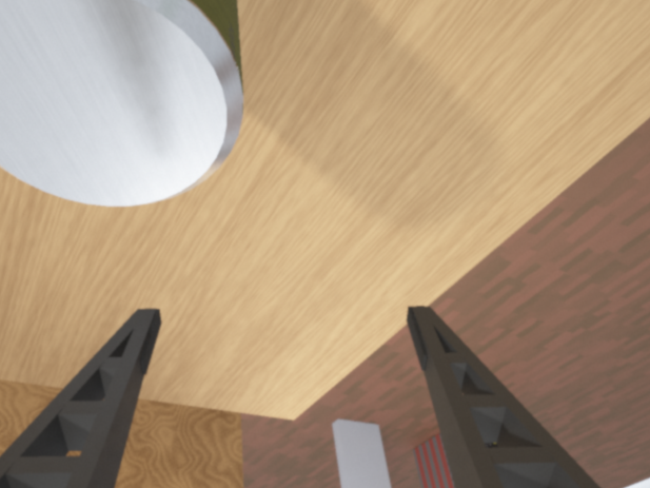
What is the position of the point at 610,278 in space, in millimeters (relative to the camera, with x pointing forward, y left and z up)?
(2105, -1051, -129)

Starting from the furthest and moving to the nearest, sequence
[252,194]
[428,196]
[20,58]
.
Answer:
[428,196], [252,194], [20,58]

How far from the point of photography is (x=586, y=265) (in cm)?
201.7

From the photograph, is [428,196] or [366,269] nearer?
[428,196]

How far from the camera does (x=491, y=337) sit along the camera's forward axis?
2.33 meters

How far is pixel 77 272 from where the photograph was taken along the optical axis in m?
0.35

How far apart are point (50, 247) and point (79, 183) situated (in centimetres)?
21.3

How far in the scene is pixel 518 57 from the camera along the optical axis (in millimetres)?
273

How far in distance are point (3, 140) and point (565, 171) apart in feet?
0.99

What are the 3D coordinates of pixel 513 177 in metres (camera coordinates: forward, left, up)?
(0.335, -0.111, 0.039)

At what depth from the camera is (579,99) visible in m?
0.30

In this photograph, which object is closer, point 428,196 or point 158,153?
point 158,153

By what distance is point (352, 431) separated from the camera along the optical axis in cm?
273.7

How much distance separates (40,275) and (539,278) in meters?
1.95

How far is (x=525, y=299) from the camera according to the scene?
213.9 cm

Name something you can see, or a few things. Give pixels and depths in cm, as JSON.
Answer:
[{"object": "can", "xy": [96, 77], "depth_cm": 11.9}]

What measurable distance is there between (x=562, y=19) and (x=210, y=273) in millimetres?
243

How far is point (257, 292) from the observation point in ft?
1.27
